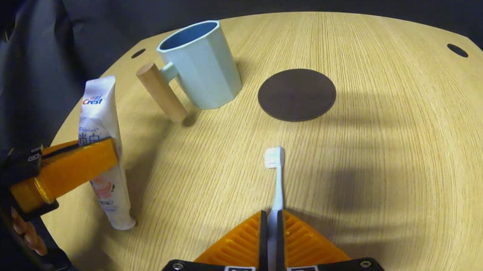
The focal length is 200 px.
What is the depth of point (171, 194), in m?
0.162
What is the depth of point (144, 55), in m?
0.421
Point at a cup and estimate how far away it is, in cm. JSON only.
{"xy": [194, 50], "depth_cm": 15.5}
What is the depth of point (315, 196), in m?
0.140
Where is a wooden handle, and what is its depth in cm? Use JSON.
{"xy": [151, 76], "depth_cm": 14.0}
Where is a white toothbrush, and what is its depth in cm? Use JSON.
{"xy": [274, 154], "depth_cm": 16.7}
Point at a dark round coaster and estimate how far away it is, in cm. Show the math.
Position in the image: (298, 90)
Edges: (258, 95), (336, 95)
Apparent span = 336 − 258 = 78 px
Actual span ≈ 8.6 cm
Depth = focal length × actual span ÷ apparent span = 200 × 8.6 ÷ 78 = 22.1 cm
